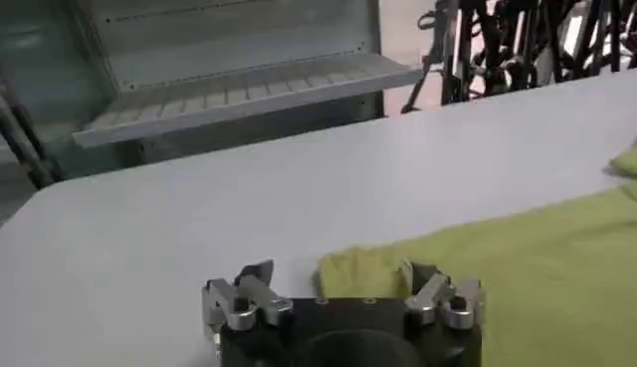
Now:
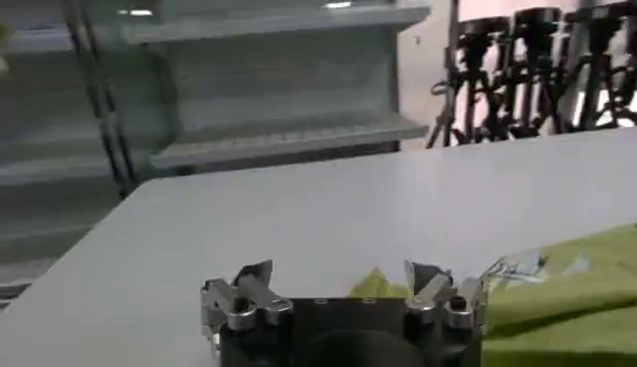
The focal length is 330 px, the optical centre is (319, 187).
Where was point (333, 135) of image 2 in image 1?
[308, 87]
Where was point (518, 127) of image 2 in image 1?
[515, 63]
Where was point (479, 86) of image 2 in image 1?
[476, 16]
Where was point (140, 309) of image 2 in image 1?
out of view
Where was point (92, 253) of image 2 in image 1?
out of view
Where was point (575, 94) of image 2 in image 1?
[574, 18]
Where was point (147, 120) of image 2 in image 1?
[62, 83]
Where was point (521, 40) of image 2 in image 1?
out of view
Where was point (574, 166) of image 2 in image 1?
out of view
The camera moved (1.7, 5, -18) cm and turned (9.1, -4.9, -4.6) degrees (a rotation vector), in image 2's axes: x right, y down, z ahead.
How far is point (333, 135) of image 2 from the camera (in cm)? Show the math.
Same point in image 1: (308, 87)
Lens distortion: small
Without the rotation = (308, 87) rotated by (-9.1, 4.9, 4.6) degrees = (342, 142)
Parallax in x = 342 − 333 = 9 px, too small to triangulate
Depth ≈ 109.4 cm
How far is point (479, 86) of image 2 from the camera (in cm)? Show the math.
Same point in image 1: (476, 16)
Lens distortion: small
Without the rotation = (476, 16) rotated by (-9.1, 4.9, 4.6) degrees = (512, 85)
Parallax in x = 512 − 479 = 33 px
Pixels from centre = 512 − 319 = 193 px
Depth = (focal length × move right − pixels from centre × move ahead) ÷ parallax = (330 × 1.7 − 193 × (-18)) ÷ 33 = (561 − (-3474)) ÷ 33 = 4035 ÷ 33 = 122.3 cm
